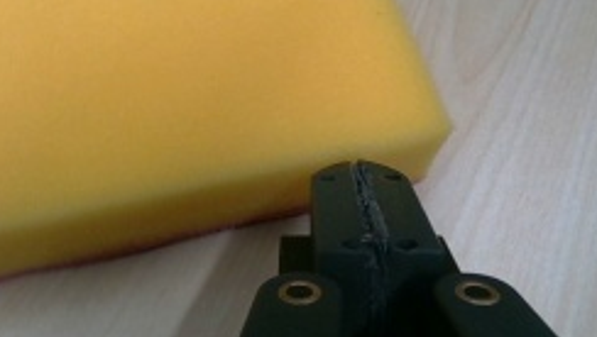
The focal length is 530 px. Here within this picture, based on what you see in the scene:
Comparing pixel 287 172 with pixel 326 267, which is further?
pixel 287 172

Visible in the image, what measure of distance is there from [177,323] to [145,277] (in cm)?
1.3

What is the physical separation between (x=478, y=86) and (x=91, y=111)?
104 mm

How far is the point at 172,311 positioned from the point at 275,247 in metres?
0.03

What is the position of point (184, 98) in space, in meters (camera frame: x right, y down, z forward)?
(-0.022, -0.014, 0.105)

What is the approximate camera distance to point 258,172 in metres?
0.10

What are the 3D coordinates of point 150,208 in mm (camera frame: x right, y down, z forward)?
(-28, 8, 102)

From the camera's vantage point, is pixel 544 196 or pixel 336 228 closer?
pixel 336 228

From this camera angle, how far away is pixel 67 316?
113mm

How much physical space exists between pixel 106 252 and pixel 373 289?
66 mm

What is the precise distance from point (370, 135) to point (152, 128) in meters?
0.04

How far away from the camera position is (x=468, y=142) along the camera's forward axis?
0.468ft

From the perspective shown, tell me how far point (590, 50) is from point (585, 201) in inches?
2.06

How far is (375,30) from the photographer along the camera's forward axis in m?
0.12

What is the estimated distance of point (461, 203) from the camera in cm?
13.5

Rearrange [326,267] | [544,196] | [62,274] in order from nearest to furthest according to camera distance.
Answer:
[326,267] < [62,274] < [544,196]

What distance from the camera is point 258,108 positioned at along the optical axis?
0.349 feet

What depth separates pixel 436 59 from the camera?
0.502 feet

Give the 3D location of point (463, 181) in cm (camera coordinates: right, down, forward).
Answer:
(4.3, 0.4, 13.8)

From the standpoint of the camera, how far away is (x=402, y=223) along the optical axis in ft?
0.27

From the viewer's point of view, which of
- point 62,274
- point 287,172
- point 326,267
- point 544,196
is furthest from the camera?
point 544,196

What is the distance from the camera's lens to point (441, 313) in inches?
2.66

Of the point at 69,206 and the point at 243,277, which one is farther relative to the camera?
the point at 243,277
